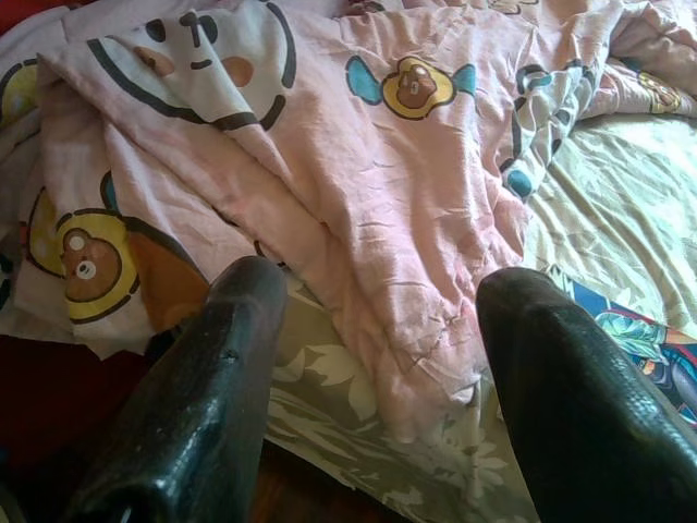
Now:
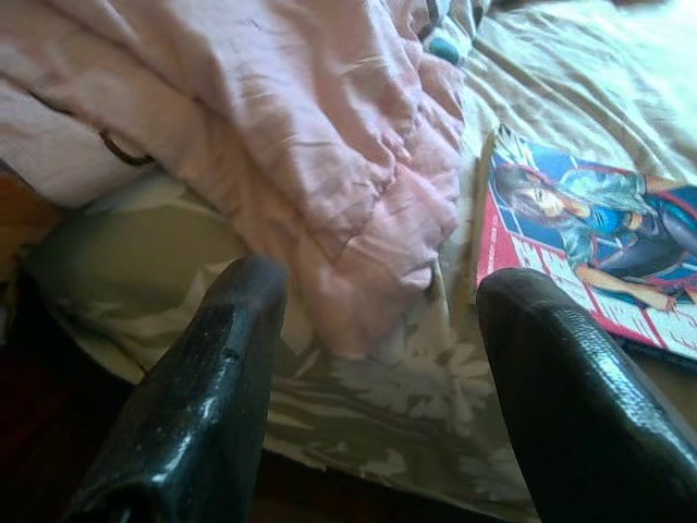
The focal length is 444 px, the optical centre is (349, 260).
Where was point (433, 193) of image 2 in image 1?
hidden
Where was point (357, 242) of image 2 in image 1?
[424, 364]
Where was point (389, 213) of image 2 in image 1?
[451, 344]
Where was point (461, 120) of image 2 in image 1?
[521, 256]
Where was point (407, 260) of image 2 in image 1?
[458, 383]
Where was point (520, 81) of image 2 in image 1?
[580, 210]
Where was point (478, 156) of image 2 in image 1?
hidden
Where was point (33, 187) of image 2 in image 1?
[206, 280]
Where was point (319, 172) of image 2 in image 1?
[406, 307]
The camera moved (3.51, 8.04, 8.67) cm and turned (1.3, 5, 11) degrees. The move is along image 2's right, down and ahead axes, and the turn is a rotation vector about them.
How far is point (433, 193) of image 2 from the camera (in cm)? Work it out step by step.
Match in image 1: hidden, so can't triangulate
Depth by eye ~ 25.8 cm
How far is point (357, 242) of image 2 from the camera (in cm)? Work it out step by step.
Match in image 1: (424, 364)
Lens distortion: small
Corrected for the turn = (424, 364) rotated by (-1.3, -5, -11) degrees = (404, 361)
Disparity in y = 361 - 242 = 119 px
Pixels from centre = 361 - 260 = 101 px
Depth = (focal length * move down - pixels from centre * move ahead) / disparity = (444 * 8.04 - 101 * 8.67) / 119 = (3569.76 - 875.67) / 119 = 2694.09 / 119 = 22.6 cm
